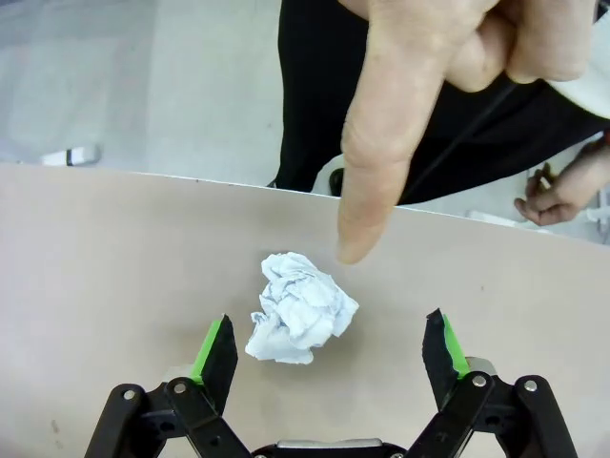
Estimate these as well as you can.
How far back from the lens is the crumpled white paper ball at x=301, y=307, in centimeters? About 15.7 cm.
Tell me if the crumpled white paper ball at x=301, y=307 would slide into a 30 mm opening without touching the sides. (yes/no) No.
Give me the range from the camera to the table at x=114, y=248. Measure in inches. About 6.9 in.
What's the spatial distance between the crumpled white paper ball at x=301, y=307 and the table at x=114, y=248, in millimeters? About 112 mm.
